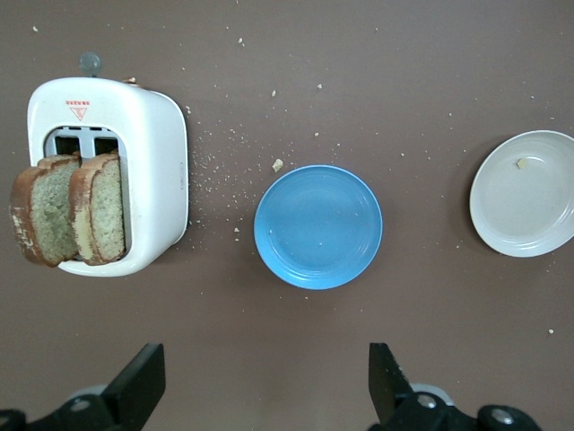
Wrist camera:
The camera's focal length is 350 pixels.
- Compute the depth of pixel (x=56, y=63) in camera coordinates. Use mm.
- 496 millimeters
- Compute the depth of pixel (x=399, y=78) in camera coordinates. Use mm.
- 512 millimeters
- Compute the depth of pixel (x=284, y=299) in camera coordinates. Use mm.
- 588 millimeters
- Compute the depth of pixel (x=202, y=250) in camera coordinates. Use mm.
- 566 millimeters
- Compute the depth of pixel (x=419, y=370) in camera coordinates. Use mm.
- 625 millimeters
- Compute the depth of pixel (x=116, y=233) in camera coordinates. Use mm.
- 373 millimeters
